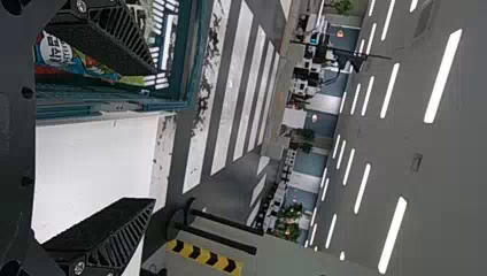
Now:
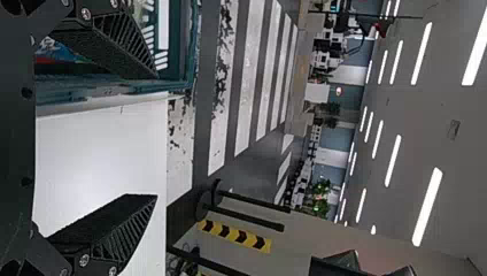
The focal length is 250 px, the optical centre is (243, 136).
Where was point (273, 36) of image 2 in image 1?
[257, 61]
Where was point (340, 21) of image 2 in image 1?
[319, 53]
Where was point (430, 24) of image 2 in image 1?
[397, 65]
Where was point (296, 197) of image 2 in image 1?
[269, 220]
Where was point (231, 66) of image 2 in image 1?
[214, 86]
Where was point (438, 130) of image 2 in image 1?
[403, 161]
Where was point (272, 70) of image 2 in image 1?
[253, 93]
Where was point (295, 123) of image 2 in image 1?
[272, 146]
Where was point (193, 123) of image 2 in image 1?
[172, 139]
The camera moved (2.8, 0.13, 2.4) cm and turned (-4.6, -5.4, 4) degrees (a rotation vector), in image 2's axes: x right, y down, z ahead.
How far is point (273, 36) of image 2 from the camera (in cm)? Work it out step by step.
Same point in image 1: (257, 61)
Lens distortion: small
With the camera's turn undone = (257, 61) rotated by (4.6, 5.4, -4) degrees = (275, 36)
Parallax in x = 275 − 273 = 2 px, too small to triangulate
Depth ≈ 404.0 cm
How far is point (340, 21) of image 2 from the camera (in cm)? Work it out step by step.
Same point in image 1: (319, 53)
Lens distortion: small
With the camera's turn undone = (319, 53) rotated by (4.6, 5.4, -4) degrees = (341, 20)
Parallax in x = 341 − 340 = 1 px, too small to triangulate
Depth ≈ 865.5 cm
